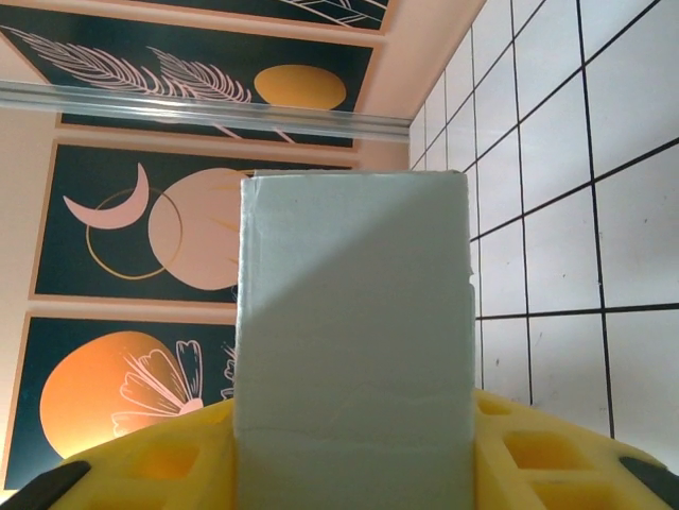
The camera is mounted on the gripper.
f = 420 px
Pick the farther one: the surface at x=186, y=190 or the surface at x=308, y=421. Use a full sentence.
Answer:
Comparing the surface at x=308, y=421 and the surface at x=186, y=190, the more distant object is the surface at x=186, y=190.
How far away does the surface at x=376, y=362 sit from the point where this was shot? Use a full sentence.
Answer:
Measured from the camera, the surface at x=376, y=362 is 0.068 meters away.
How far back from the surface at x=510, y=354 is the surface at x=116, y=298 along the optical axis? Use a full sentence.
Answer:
Along the viewing axis, the surface at x=116, y=298 lies beyond the surface at x=510, y=354 by 0.390 meters.
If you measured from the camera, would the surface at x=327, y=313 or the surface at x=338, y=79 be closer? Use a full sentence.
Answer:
In the comparison between the surface at x=327, y=313 and the surface at x=338, y=79, the closer to the camera is the surface at x=327, y=313.
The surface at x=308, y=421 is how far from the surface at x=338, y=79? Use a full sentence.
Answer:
The Euclidean distance from the surface at x=338, y=79 to the surface at x=308, y=421 measures 0.800 meters.
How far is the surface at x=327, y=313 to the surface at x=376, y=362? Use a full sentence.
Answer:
The surface at x=327, y=313 and the surface at x=376, y=362 sit about 0.011 meters from each other.
